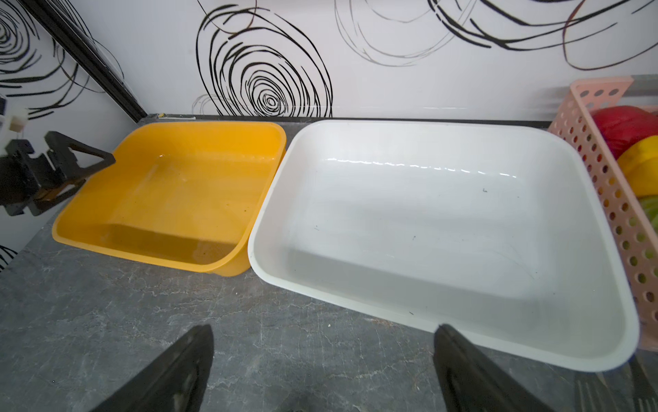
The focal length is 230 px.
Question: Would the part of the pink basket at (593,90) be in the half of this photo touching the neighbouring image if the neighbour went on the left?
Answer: No.

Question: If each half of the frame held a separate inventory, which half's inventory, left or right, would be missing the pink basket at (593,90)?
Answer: Left.

